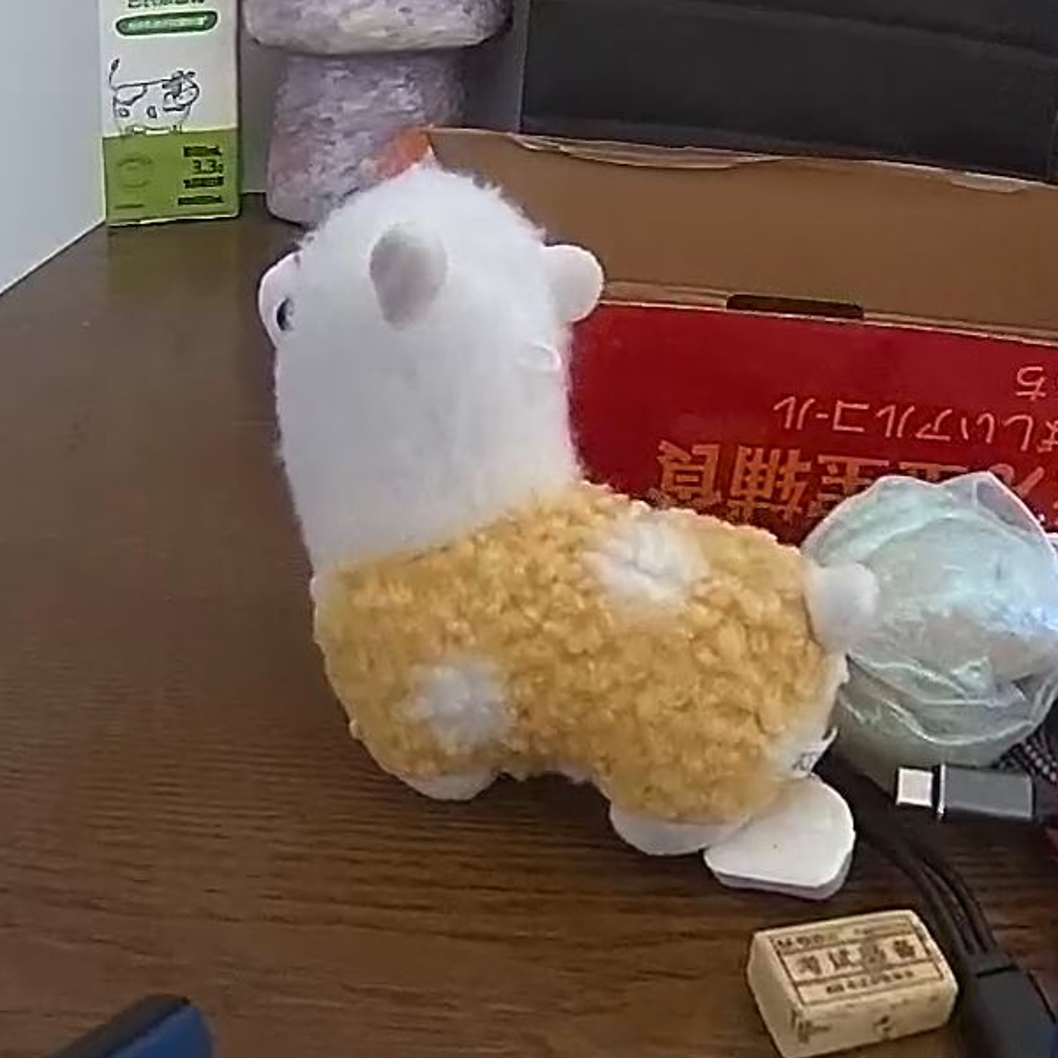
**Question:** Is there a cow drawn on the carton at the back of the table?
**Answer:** Yes, there is

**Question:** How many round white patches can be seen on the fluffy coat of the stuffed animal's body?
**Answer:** Two patches

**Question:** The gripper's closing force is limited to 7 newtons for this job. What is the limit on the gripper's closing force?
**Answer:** 7 newtons

**Question:** distance camera the milk carton at 170,16
Report lengths in m. Round it.
**Answer:** 0.57

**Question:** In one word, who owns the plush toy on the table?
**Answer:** Unknown

